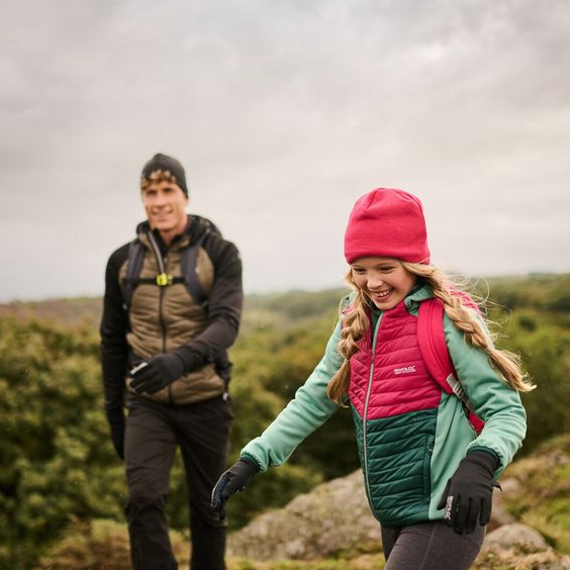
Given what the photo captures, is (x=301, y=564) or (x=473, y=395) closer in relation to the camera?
(x=473, y=395)

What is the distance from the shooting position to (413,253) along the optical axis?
2.72 metres

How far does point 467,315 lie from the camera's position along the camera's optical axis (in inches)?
99.1

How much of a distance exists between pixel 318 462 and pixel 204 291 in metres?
28.0

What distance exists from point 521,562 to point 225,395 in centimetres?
236

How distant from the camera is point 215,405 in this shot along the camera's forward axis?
14.1 feet

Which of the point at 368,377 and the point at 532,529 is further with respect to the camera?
the point at 532,529

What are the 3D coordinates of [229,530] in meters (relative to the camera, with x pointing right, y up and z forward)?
(-2.01, -8.92, 22.83)

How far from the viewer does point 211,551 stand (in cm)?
438

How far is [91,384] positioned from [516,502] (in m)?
14.3

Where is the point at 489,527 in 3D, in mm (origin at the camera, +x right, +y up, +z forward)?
(2520, -2984, 7836)

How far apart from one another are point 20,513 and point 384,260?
18552mm

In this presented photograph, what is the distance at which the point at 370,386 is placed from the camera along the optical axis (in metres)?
2.70

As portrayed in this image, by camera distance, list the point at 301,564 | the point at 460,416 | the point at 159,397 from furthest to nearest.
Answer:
1. the point at 301,564
2. the point at 159,397
3. the point at 460,416

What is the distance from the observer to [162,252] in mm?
4351

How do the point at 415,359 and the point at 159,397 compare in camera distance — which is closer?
the point at 415,359

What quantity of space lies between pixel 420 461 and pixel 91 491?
59.7ft

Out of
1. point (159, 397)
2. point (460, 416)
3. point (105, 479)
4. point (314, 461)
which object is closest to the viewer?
point (460, 416)

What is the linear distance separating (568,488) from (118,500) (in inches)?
531

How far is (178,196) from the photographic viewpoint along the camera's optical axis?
434cm

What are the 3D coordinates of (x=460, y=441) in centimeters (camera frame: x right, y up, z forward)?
(70, -63, 254)

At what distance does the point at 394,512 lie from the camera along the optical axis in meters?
2.60

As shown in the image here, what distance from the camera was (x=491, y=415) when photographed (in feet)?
8.01
